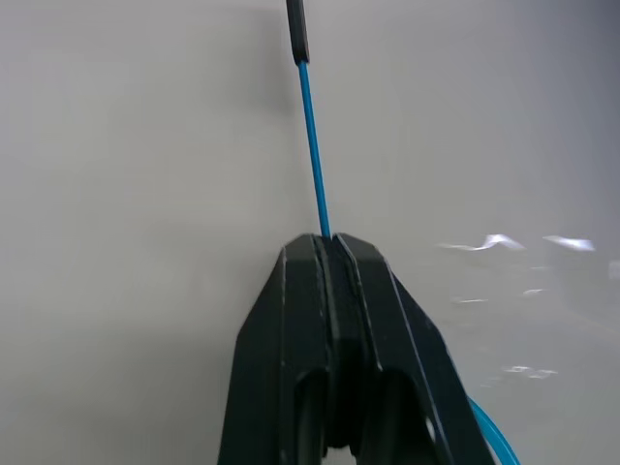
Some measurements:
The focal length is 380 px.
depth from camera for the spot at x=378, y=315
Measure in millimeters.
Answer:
62 millimeters
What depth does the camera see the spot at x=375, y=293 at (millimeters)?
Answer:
65 millimeters
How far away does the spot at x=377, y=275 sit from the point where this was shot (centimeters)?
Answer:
6.9 centimeters
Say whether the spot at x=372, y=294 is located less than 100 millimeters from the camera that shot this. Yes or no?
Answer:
yes
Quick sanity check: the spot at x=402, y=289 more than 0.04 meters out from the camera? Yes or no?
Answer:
yes
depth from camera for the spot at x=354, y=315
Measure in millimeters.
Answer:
64 millimeters
